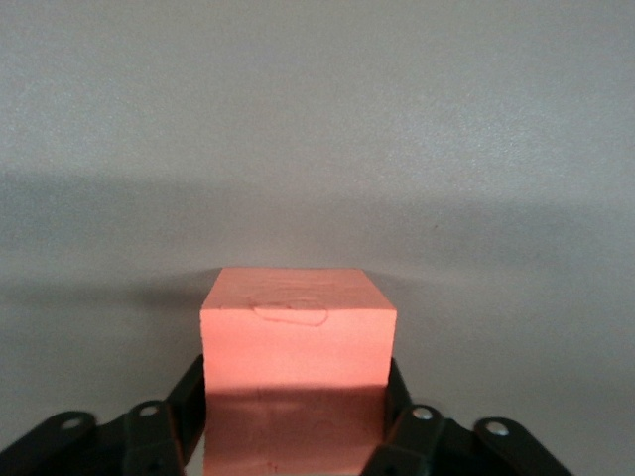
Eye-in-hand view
<question>I'd like the distance from the camera to the orange block @ [298, 342].
1: 12 centimetres
2: 7 centimetres</question>
<answer>1</answer>
<question>Find the real distance, not the image one, between the spot at pixel [608, 139] and the orange block @ [298, 342].
1: 32 centimetres
2: 9 centimetres
3: 17 centimetres
4: 58 centimetres</question>
<answer>3</answer>
<question>Let me know whether the spot at pixel [59, 434] is farther from the camera than 24 centimetres.
1: No
2: Yes</question>
<answer>1</answer>
